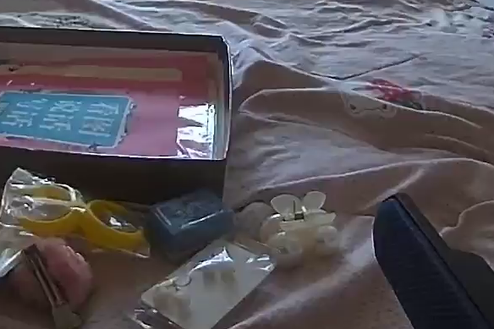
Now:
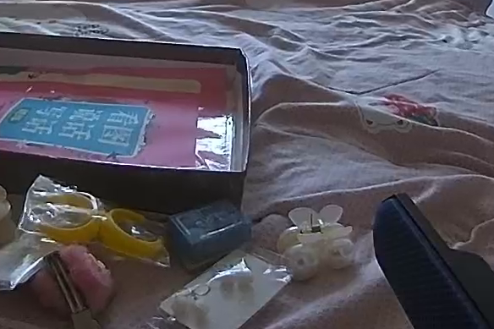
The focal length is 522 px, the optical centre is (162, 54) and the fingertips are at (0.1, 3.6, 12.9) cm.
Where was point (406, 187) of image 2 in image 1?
[395, 175]
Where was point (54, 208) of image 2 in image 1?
[32, 201]
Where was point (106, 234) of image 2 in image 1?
[85, 226]
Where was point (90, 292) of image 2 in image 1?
[70, 285]
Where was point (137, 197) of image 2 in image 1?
[117, 188]
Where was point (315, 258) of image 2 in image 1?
[298, 246]
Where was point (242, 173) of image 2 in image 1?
[223, 161]
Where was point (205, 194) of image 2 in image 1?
[185, 183]
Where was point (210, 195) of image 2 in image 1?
[191, 184]
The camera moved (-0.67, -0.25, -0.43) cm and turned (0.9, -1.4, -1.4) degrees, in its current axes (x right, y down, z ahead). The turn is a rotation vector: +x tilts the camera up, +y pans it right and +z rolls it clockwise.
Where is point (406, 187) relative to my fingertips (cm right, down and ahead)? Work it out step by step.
Same point in image 1: (395, 175)
Lens distortion: too large to triangulate
Estimated depth ≈ 32.0 cm
Right of the camera ≈ 16.7 cm
Down from the camera ≈ 9.1 cm
Offset = (right, down, depth) - fingertips = (16.7, 9.1, 32.0) - (0.1, 3.6, 12.9) = (16.6, 5.5, 19.1) cm
Is that point where the fingertips would close? no
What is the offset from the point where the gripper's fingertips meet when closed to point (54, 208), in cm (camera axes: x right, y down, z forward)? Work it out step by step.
Same point in image 1: (32, 201)
Lens distortion: too large to triangulate
Estimated depth ≈ 27.5 cm
Right of the camera ≈ -6.0 cm
Down from the camera ≈ 8.5 cm
Offset = (right, down, depth) - fingertips = (-6.0, 8.5, 27.5) - (0.1, 3.6, 12.9) = (-6.1, 4.9, 14.6) cm
Is that point where the fingertips would close? no
